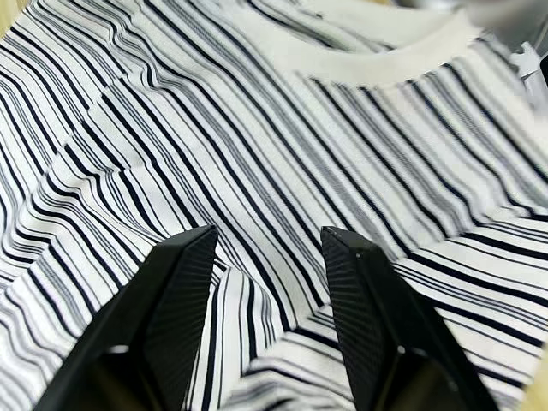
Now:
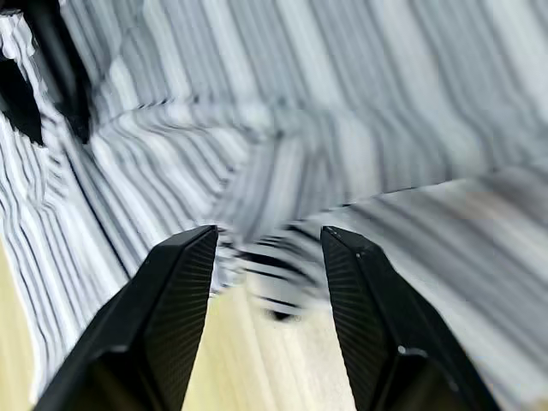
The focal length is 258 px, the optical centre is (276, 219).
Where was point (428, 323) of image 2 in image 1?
on the gripper
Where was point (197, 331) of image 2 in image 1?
on the gripper
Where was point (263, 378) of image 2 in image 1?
out of view
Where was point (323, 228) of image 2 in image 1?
on the gripper
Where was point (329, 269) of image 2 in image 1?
on the gripper
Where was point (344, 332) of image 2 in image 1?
on the gripper
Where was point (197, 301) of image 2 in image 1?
on the gripper
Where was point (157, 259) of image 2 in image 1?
on the gripper
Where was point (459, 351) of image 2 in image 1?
on the gripper
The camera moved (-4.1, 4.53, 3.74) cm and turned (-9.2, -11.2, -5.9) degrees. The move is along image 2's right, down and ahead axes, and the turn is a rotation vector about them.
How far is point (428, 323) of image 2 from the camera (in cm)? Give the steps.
In image 1: it moves with the camera, so can't triangulate
Depth by eye ~ 5.4 cm
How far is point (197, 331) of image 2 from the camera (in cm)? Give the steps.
In image 1: it moves with the camera, so can't triangulate
Depth by eye ~ 7.9 cm
